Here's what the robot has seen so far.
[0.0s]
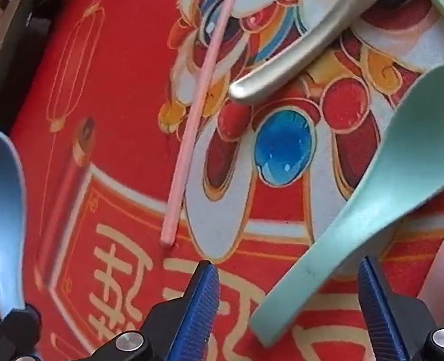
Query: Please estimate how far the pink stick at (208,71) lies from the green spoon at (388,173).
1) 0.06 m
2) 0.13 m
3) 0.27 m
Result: 2) 0.13 m
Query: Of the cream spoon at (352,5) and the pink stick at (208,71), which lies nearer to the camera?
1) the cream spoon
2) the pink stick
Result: 1) the cream spoon
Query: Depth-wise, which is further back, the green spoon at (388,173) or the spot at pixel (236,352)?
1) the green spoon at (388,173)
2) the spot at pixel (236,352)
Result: 2) the spot at pixel (236,352)
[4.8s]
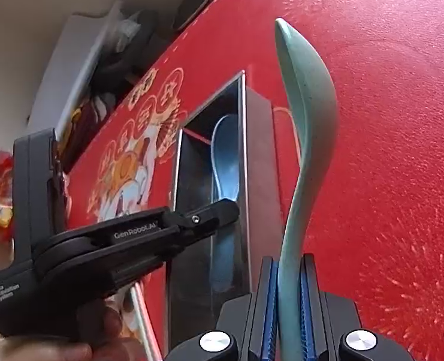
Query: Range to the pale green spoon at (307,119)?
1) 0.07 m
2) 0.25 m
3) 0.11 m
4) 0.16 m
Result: 3) 0.11 m
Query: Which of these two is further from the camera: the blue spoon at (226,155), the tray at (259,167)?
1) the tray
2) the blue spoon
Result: 2) the blue spoon
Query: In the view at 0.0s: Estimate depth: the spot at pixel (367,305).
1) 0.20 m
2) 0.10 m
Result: 2) 0.10 m
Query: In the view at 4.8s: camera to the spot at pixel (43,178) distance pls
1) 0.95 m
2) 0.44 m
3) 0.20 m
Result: 3) 0.20 m
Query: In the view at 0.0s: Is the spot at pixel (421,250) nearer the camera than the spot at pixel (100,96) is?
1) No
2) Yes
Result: 2) Yes
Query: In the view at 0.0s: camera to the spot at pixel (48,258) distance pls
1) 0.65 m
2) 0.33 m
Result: 2) 0.33 m
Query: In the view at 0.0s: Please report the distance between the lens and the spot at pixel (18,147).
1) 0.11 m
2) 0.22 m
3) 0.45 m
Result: 3) 0.45 m
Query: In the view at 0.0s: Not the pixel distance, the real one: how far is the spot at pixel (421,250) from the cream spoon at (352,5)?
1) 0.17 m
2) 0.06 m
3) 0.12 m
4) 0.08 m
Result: 3) 0.12 m
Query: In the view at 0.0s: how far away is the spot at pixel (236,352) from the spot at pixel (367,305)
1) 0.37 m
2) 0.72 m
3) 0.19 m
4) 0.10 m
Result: 4) 0.10 m
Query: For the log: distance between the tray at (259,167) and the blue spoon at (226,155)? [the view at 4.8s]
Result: 0.05 m
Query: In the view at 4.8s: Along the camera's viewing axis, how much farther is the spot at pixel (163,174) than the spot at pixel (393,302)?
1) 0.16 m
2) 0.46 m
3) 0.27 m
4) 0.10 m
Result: 3) 0.27 m
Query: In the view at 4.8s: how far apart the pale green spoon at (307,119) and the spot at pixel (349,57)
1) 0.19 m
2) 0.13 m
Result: 1) 0.19 m
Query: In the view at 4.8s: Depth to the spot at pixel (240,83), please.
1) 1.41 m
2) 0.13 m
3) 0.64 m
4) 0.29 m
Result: 4) 0.29 m
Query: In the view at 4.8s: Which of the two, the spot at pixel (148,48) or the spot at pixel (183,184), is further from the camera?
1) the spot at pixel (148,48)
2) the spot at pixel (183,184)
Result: 1) the spot at pixel (148,48)
